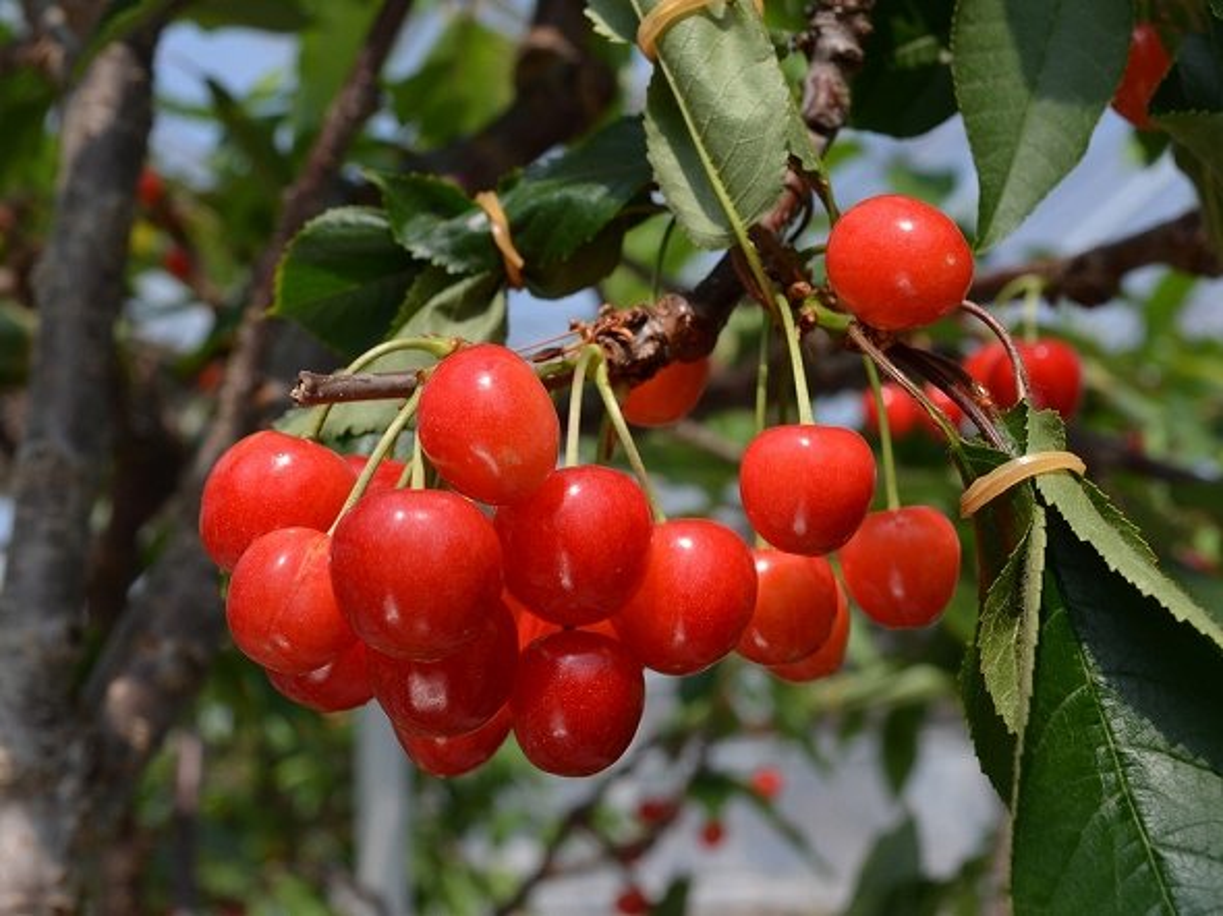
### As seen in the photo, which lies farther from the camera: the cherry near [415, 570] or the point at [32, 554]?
The point at [32, 554].

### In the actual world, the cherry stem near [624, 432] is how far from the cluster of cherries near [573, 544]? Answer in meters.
0.025 m.

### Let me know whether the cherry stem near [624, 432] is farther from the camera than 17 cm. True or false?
True.

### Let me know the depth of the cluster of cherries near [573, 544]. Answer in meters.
0.290 m.

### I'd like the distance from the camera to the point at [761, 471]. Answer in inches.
12.1 in.

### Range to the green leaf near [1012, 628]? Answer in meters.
0.286 m.

